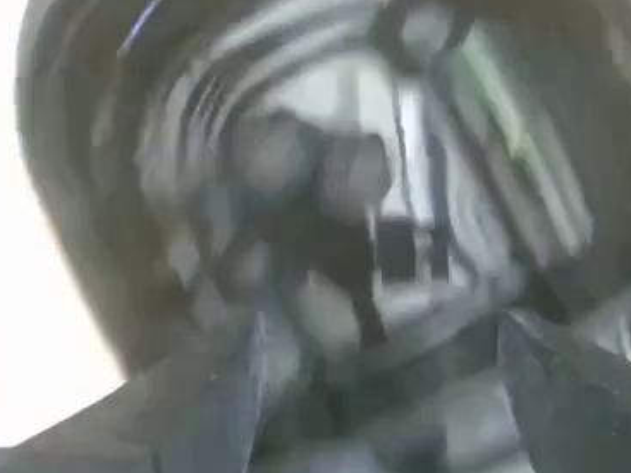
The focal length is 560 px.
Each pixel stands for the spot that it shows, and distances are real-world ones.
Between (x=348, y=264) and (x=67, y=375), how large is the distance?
0.110 meters

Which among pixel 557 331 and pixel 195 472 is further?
pixel 557 331

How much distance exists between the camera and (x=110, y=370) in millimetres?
190

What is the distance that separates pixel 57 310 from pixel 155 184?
7.4 cm

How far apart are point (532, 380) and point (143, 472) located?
0.062m

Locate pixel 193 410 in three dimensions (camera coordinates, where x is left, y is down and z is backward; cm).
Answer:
(1.5, 2.1, -6.8)

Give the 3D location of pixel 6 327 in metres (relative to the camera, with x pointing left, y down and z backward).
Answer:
(0.103, 0.030, -0.187)

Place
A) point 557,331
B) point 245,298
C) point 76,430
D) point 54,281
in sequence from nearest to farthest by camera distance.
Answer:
point 76,430
point 557,331
point 245,298
point 54,281

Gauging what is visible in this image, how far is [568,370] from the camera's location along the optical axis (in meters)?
0.078

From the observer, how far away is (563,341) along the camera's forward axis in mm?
86

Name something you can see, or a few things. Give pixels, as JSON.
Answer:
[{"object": "glossy tupperware", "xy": [355, 164]}]

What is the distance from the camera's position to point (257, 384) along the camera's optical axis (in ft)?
0.321

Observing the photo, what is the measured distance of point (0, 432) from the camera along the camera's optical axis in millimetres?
192

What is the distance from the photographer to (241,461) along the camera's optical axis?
8.9cm

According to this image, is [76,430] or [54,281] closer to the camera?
[76,430]

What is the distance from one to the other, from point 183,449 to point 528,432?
5.8 cm

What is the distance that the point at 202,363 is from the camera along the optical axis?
79 mm

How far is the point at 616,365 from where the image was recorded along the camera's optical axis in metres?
0.076
